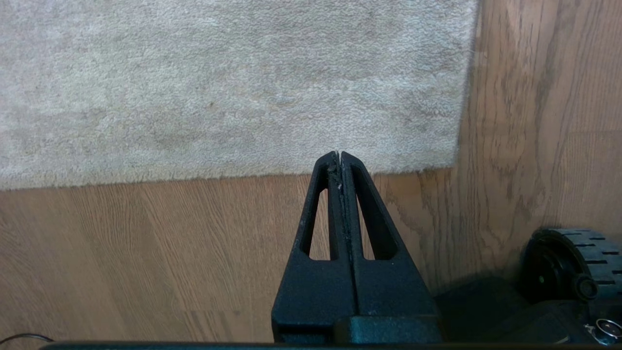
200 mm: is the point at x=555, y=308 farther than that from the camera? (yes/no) yes
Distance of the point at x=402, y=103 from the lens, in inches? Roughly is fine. Roughly 16 in from the viewpoint.
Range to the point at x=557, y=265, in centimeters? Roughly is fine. It's 43 cm away.
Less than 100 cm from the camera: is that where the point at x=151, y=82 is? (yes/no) yes
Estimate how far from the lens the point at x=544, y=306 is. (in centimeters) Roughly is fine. It's about 34 cm away.
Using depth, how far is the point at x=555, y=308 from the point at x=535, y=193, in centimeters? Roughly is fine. Around 20 cm.
